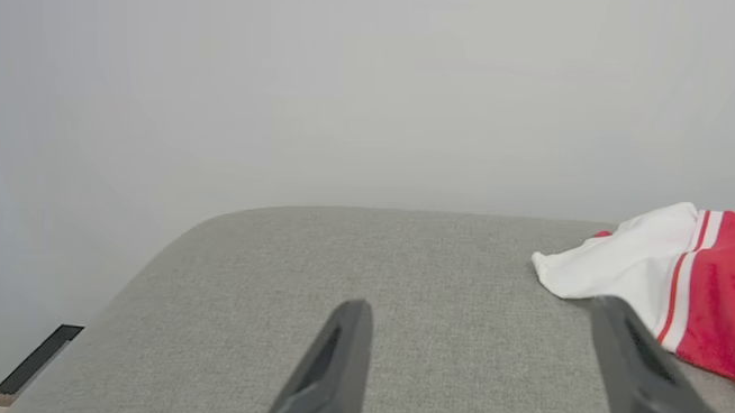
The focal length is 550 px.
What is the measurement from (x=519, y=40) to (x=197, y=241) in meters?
0.362

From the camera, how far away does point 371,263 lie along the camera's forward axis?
44.2cm

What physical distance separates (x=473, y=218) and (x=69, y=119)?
494mm

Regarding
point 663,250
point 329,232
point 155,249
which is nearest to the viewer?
point 663,250

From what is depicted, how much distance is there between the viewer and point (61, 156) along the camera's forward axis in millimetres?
738

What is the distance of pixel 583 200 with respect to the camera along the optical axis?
61.4 centimetres

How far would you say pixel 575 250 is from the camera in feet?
1.322

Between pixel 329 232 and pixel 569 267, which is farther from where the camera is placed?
pixel 329 232

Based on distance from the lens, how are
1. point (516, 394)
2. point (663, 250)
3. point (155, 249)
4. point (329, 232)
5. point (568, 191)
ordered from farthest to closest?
point (155, 249)
point (568, 191)
point (329, 232)
point (663, 250)
point (516, 394)

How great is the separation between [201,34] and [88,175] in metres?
0.246

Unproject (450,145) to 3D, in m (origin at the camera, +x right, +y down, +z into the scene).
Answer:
(0.092, -0.068, 0.619)

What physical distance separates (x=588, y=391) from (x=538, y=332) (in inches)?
2.18

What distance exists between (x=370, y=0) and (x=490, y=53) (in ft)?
0.428

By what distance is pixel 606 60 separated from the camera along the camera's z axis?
542 millimetres

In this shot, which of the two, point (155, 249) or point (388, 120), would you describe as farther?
point (155, 249)

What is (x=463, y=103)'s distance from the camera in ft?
1.956

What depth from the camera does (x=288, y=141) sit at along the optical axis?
0.663 m

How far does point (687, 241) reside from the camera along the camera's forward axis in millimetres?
369

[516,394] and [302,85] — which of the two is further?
[302,85]

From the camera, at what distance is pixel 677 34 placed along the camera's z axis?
1.689 ft

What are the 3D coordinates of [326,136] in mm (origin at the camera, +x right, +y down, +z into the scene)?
(-44, -78, 648)

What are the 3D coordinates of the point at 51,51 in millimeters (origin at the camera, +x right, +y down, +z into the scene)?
(-336, -167, 675)

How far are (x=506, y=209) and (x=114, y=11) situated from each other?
0.466m
